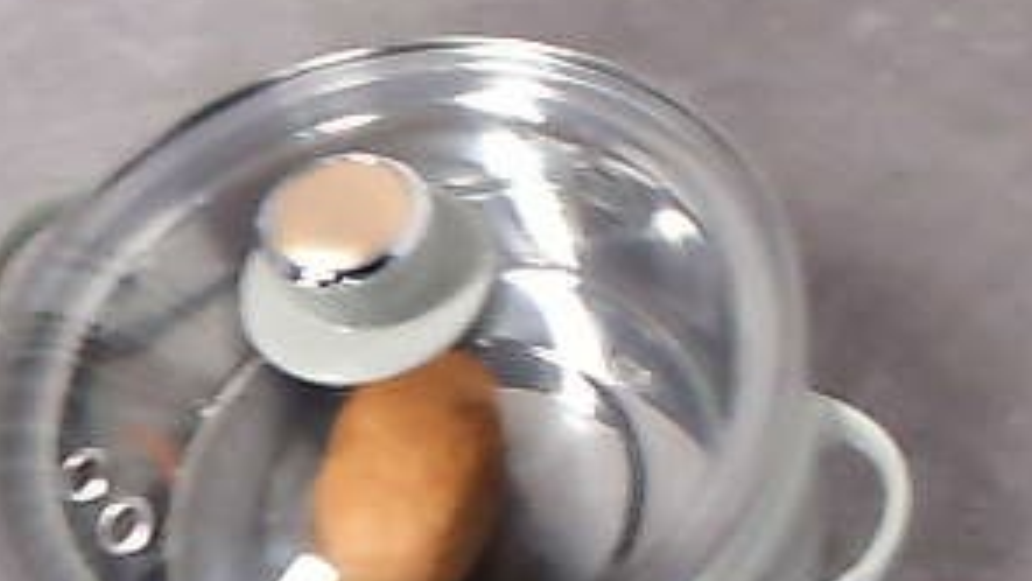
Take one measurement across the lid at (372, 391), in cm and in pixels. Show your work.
True span ~ 23.1 cm
Edges: (12, 536), (782, 227)
Span in pixels = sqrt((782 - 12)**2 + (536 - 227)**2) = 830 px
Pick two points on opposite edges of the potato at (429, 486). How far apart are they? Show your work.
True span ~ 5.6 cm
Edges: (316, 486), (502, 486)
Span in pixels = 502 - 316 = 186 px
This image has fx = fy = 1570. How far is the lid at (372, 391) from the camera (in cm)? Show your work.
Distance from the camera = focal length * true span / span in pixels = 1570 * 23.1 / 830 = 43.7 cm
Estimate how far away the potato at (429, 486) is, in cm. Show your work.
Distance from the camera = focal length * true span / span in pixels = 1570 * 5.6 / 186 = 47.3 cm
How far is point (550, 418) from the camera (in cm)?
56.5
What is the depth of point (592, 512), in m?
0.54
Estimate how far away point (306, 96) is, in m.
0.51
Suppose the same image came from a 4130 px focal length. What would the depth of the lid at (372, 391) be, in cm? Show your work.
Distance from the camera = focal length * true span / span in pixels = 4130 * 23.1 / 830 = 114.9 cm
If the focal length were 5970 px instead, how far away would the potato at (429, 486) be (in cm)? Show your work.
Distance from the camera = focal length * true span / span in pixels = 5970 * 5.6 / 186 = 179.7 cm
